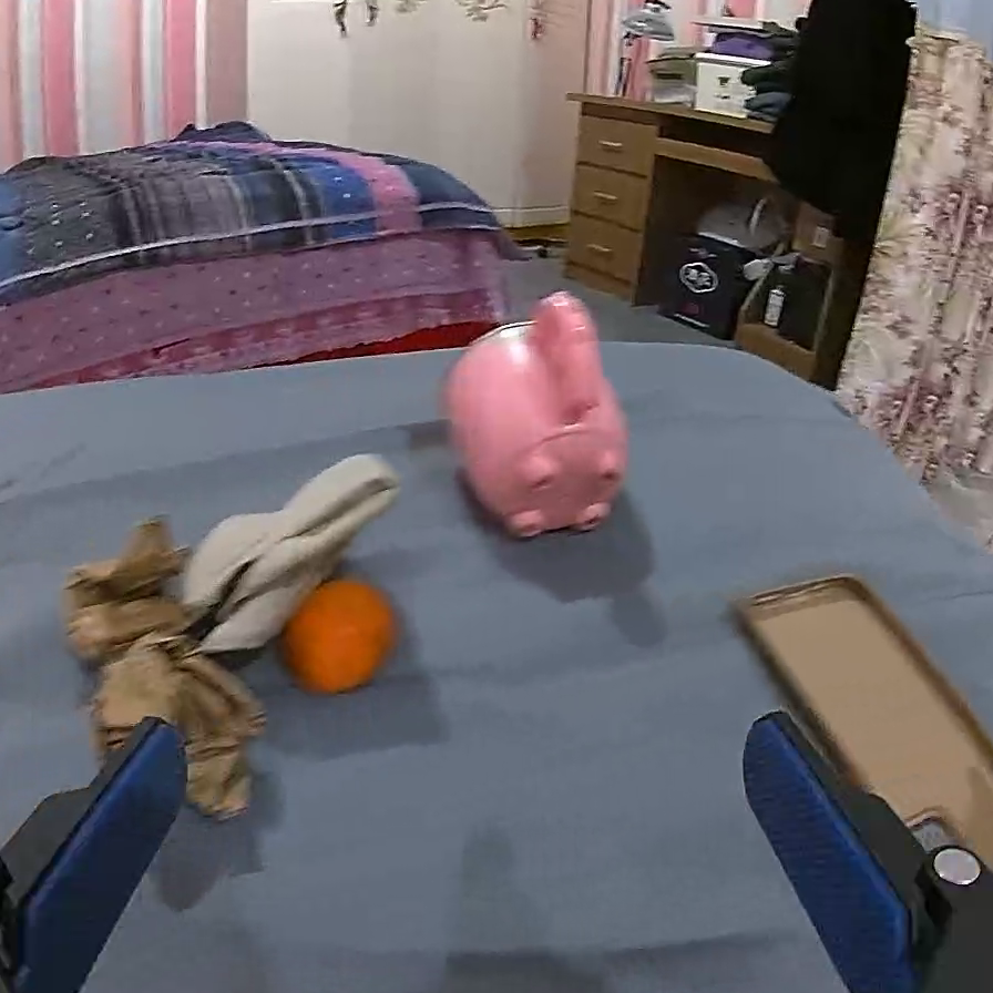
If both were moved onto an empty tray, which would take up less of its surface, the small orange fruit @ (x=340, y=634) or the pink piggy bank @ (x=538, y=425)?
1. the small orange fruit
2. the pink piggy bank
1
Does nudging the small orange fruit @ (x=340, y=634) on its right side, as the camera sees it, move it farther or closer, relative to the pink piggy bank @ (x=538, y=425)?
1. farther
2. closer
1
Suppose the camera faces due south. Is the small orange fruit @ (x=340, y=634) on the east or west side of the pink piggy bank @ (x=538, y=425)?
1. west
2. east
2
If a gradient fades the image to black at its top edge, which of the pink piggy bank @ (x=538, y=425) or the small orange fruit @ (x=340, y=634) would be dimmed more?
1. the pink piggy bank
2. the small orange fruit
1
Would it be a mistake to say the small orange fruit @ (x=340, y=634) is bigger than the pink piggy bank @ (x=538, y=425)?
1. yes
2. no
1
